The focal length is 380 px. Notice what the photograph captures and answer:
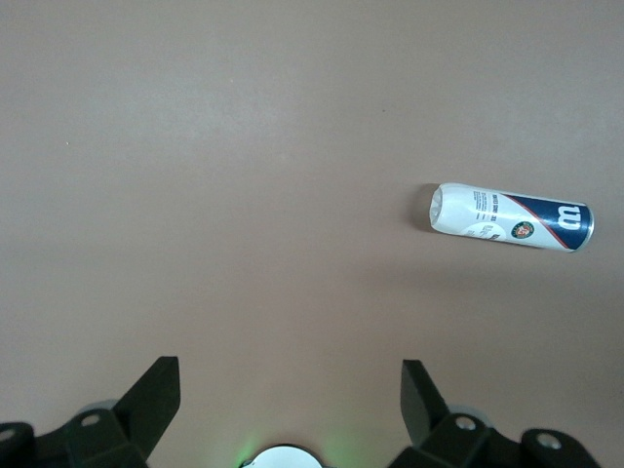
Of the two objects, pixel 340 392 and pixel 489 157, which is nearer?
pixel 489 157

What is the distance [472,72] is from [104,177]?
23.43 inches

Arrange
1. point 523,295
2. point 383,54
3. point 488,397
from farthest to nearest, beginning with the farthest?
point 488,397
point 523,295
point 383,54

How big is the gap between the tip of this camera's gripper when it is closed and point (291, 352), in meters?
0.52

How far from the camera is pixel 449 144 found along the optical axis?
22.70 inches

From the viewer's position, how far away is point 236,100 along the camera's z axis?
0.58 m

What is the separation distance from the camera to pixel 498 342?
2.103ft

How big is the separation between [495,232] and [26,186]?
0.74m

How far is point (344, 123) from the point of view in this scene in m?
0.58

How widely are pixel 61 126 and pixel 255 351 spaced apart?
48.6 cm

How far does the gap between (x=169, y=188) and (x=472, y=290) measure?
1.719 feet

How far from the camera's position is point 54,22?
564 mm

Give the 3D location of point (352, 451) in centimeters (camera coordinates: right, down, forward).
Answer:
(7.0, 39.8, 69.8)

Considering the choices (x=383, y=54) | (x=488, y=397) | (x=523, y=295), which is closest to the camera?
(x=383, y=54)

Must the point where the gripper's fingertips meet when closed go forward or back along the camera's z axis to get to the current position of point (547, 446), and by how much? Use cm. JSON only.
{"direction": "back", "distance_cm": 7.1}

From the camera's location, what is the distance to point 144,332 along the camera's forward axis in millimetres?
667

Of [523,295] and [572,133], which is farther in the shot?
[523,295]

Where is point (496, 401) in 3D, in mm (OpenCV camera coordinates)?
(322, 289, 664)

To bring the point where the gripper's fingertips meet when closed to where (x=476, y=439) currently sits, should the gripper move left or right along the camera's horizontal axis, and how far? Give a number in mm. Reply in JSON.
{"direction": "right", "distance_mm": 53}

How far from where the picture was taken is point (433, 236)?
608mm

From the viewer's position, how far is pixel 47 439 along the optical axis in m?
0.10

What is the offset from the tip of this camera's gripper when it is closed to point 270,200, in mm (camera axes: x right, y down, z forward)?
(-61, -123, 442)

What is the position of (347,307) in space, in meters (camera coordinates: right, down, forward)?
(0.055, 0.117, 0.640)

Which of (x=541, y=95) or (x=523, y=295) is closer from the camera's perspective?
(x=541, y=95)

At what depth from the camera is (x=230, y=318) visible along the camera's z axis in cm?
65.3

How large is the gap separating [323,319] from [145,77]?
0.48 meters

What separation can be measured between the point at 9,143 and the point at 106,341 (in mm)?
365
